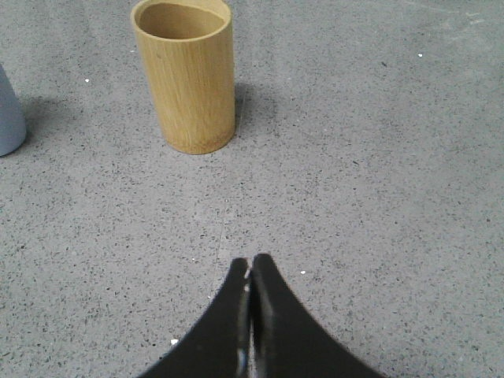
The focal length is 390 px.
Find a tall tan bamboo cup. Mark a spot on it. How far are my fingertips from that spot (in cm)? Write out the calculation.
Where the fingertips would meet: at (259, 286), depth ≈ 11.7 cm
Tall tan bamboo cup: at (172, 29), depth ≈ 35.9 cm
Forward = object depth - fingertip depth = 35.9 - 11.7 = 24.2 cm
Right of the fingertips ≈ -7.4 cm
Down from the fingertips ≈ -17.0 cm
Straight-line distance = √(forward² + right² + down²) = √(24.2² + (-7.4)² + (-17.0)²) = 30.5 cm
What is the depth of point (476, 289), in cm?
31.0
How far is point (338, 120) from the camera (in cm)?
42.9
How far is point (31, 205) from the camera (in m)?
0.35
